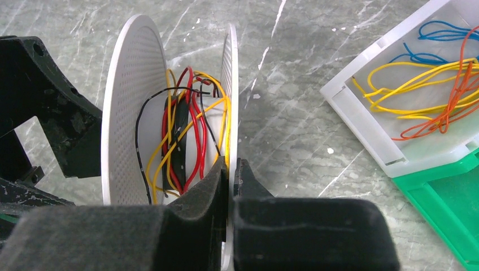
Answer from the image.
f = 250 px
Measured along the approach axis, the fingertips are short of the white perforated spool seen at (135, 80) by two inches.
Laterally, the green tray seen at (451, 186) lies away from the gripper tips by nine inches right.
Counting only the direction the gripper points, the green tray seen at (451, 186) is ahead of the jaw tips by two inches.
